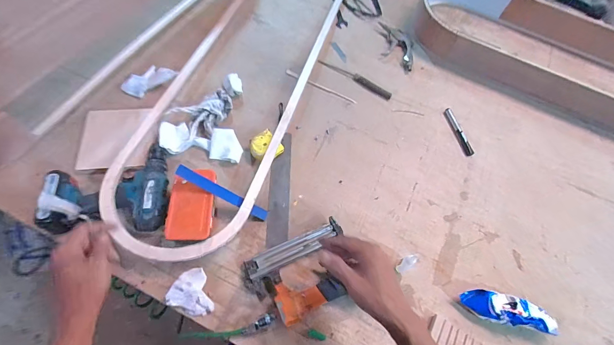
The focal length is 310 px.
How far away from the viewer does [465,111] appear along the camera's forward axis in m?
0.843

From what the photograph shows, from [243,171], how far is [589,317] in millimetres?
779

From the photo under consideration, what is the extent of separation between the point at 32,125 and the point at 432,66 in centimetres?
99.1

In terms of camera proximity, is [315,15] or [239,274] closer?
[239,274]

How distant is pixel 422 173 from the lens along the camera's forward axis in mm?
742

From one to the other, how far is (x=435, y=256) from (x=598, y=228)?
433 mm

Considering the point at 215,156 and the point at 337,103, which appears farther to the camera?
the point at 337,103

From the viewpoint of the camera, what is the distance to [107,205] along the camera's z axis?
58.9 centimetres

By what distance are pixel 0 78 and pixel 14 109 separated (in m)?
0.065

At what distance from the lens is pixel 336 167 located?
0.734 m

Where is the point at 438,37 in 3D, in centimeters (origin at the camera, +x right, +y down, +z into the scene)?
(36.7, -37.7, 86.6)

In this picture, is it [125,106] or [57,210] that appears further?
[125,106]

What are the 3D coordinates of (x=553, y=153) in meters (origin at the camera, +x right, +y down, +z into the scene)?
(0.620, -0.048, 0.780)

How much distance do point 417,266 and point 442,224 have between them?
0.383ft

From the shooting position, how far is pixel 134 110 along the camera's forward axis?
2.460 ft

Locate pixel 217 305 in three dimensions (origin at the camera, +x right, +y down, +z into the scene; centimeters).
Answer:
(-16.5, 24.8, 57.6)

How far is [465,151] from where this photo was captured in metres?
0.780

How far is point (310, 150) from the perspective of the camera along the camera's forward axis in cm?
74.7

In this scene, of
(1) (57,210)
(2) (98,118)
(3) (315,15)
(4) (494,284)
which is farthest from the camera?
(3) (315,15)

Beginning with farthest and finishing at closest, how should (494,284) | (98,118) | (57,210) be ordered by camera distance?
(98,118) → (494,284) → (57,210)

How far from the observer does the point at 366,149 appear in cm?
76.1

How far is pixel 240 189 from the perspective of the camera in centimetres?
68.7

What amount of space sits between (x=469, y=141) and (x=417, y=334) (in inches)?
22.79
